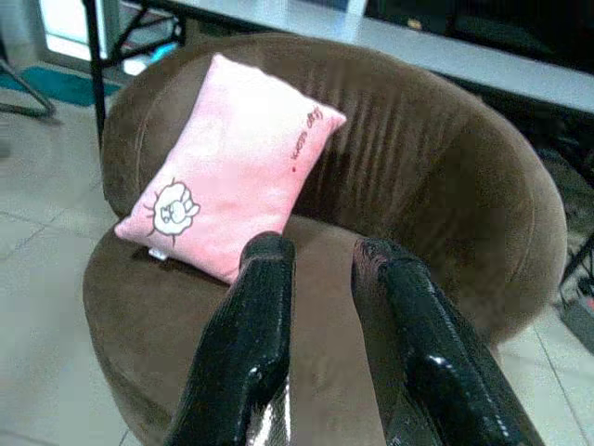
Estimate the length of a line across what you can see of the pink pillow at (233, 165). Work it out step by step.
Physical span ≈ 36.4 cm
Endpoints: (181, 259), (282, 81)
Span in pixels = √((282 - 181)² + (259 - 81)²) = 205 px
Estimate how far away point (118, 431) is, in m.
0.776
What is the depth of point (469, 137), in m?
0.747
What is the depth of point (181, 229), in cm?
58.9
